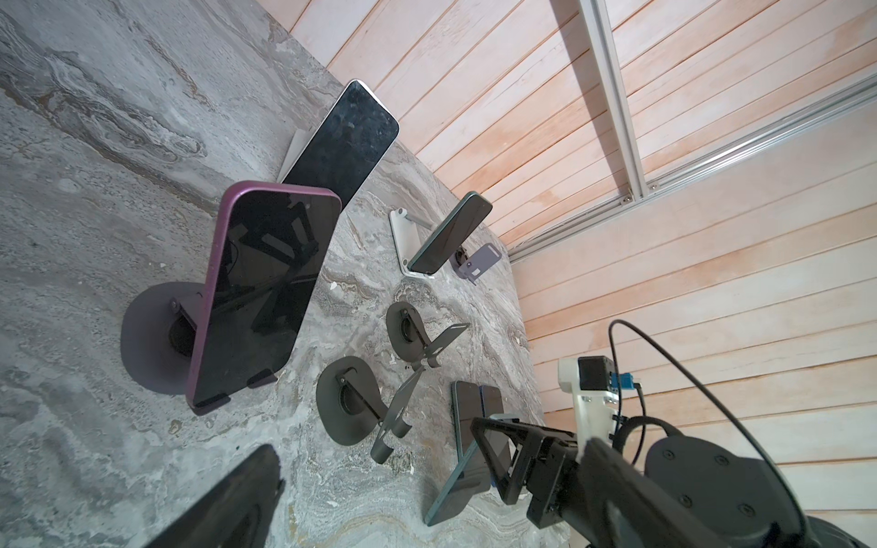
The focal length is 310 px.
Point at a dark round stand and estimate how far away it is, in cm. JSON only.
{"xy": [156, 329], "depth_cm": 22.5}
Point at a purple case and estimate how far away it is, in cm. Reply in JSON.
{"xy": [239, 189], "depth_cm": 14.1}
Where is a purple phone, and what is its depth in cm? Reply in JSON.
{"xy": [275, 221], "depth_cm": 16.4}
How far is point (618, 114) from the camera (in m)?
0.59
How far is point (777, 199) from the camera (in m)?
0.66
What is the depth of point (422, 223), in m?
0.54
